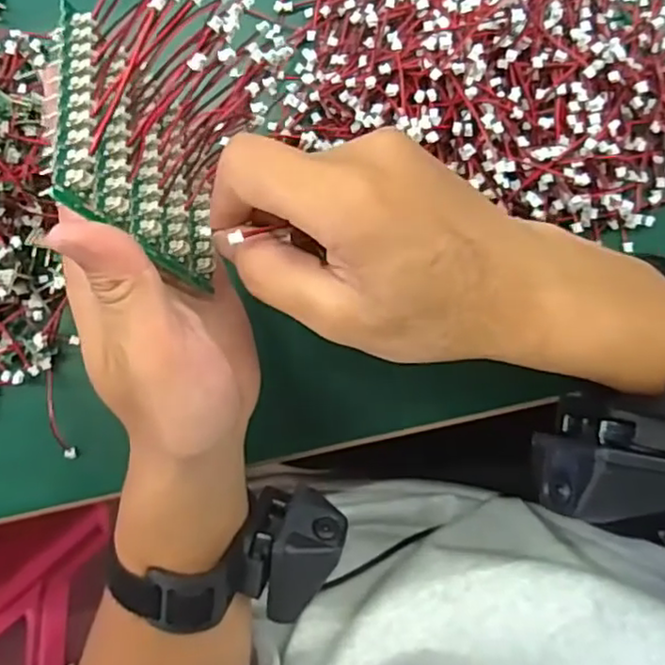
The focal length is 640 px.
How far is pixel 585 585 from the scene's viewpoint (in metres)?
0.340

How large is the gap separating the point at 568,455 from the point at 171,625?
177 millimetres

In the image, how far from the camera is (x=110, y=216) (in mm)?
203

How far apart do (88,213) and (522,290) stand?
0.141 metres

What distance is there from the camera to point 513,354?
0.217m

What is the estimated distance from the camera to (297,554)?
0.286m

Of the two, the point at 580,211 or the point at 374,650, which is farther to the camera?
the point at 374,650

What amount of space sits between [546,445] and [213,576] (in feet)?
0.478

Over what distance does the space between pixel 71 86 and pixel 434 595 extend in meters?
0.316

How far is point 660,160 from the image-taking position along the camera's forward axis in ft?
0.986

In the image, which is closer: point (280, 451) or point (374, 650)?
point (280, 451)

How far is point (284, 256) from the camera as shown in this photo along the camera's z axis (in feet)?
0.702

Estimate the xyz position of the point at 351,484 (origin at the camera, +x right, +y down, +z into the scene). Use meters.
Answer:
(0.011, 0.101, 0.472)

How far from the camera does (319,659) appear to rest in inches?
15.63

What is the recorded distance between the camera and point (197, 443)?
0.230 metres

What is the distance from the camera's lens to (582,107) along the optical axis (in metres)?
0.274

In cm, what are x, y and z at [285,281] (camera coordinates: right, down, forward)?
(-1.6, -1.8, 21.2)

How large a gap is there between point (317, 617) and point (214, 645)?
8.6cm

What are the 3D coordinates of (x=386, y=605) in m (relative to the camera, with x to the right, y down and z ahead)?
(0.028, 0.146, 0.384)

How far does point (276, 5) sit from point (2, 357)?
0.227m
